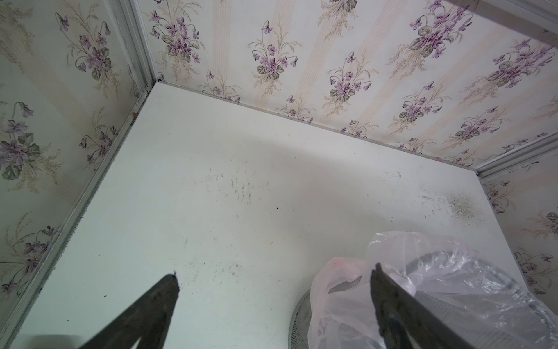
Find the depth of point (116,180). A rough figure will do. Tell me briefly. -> About 40 centimetres from the camera.
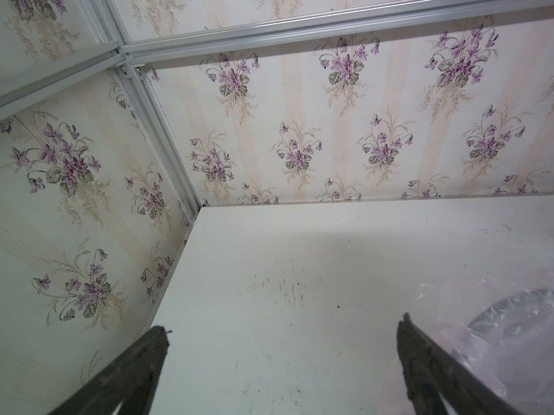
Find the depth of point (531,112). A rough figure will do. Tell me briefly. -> About 47 centimetres from the camera.
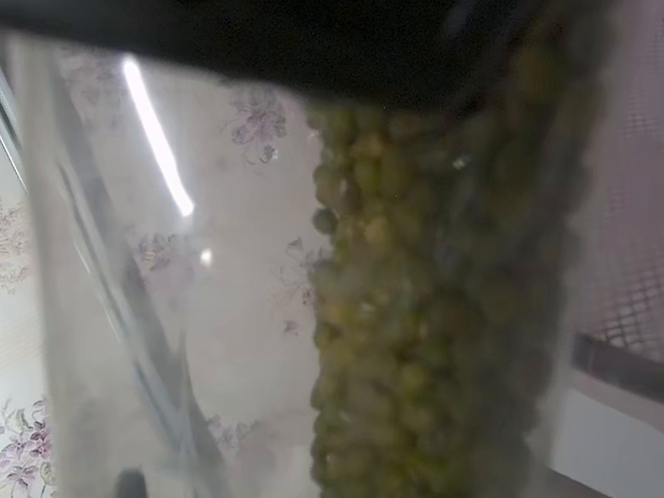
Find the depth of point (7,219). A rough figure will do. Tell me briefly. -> About 52 centimetres from the camera.
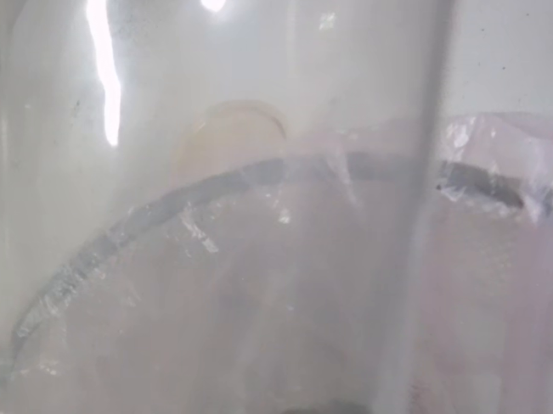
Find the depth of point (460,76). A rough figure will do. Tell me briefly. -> About 53 centimetres from the camera.
